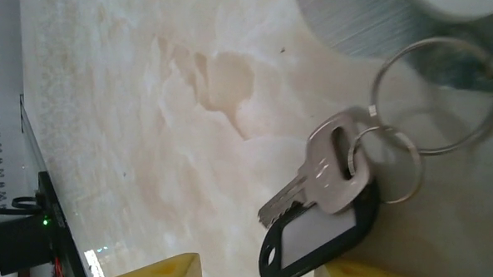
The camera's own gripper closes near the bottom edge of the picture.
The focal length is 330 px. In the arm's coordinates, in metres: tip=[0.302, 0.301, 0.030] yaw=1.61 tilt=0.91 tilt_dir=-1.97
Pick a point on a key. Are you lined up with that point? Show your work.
Key: pixel (307, 237)
Where the gripper would land if lowered vertically: (263, 267)
Gap right in the picture ≈ 0.014 m
Gap up in the picture ≈ 0.013 m
Picture right, in the arm's axes = (cos(yaw), sin(yaw)) = (cos(1.61), sin(1.61)) = (-0.039, 0.999)
Picture up, in the arm's axes = (-sin(yaw), cos(yaw)) = (-0.999, -0.039)
Move = gap right * picture right + gap up * picture up = 0.014 * (-0.039, 0.999) + 0.013 * (-0.999, -0.039) = (-0.014, 0.013) m
Target = tip + move = (0.302, 0.301) + (-0.014, 0.013) = (0.288, 0.314) m
Distance to move = sqrt((-0.014)^2 + 0.013^2) = 0.019 m
Lined up (within 0.02 m)? 0.019 < 0.02, so yes
